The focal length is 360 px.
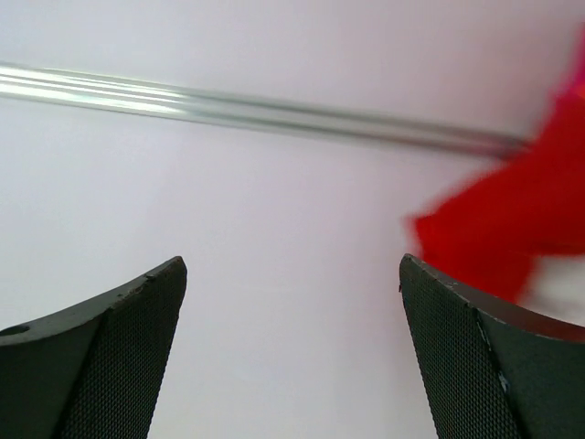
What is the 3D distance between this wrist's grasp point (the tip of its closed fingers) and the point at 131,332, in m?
0.07

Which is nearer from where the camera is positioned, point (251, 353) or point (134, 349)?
point (134, 349)

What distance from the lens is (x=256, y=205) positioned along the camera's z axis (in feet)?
1.31

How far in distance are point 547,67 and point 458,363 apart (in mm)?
428

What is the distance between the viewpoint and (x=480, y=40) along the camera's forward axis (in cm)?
37.4

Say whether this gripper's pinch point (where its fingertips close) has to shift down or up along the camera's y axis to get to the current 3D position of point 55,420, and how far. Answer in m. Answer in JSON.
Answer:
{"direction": "down", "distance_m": 0.022}

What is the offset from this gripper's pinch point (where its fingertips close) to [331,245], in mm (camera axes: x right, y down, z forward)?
(40, 7, 229)

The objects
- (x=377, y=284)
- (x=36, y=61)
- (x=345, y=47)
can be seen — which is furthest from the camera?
(x=36, y=61)

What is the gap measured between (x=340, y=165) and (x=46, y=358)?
40.8 cm

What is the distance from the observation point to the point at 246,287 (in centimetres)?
34.0

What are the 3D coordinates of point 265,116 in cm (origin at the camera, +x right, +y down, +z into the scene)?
(-3.9, -13.7, 46.4)

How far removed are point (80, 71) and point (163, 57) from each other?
11.9cm

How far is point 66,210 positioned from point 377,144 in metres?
0.37

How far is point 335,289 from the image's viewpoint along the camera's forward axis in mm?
349

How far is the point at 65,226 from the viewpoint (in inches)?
14.07

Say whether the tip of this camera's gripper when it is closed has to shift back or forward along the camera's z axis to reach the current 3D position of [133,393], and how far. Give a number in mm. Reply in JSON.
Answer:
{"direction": "back", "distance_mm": 47}

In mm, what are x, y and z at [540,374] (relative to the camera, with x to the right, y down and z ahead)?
(45, 28, 65)

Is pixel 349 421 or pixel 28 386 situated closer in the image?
pixel 28 386

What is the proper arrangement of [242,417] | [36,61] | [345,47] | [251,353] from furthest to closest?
[36,61]
[345,47]
[251,353]
[242,417]

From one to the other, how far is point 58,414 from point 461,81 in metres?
0.47

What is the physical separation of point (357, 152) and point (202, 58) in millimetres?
222

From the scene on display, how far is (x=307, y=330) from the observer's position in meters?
0.32

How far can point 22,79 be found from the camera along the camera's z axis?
17.36 inches

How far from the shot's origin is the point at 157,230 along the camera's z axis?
36.7cm

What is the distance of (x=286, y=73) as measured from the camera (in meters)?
0.43

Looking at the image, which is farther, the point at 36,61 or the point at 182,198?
the point at 36,61

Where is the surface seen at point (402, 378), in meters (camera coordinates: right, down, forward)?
(0.092, 0.134, 0.305)
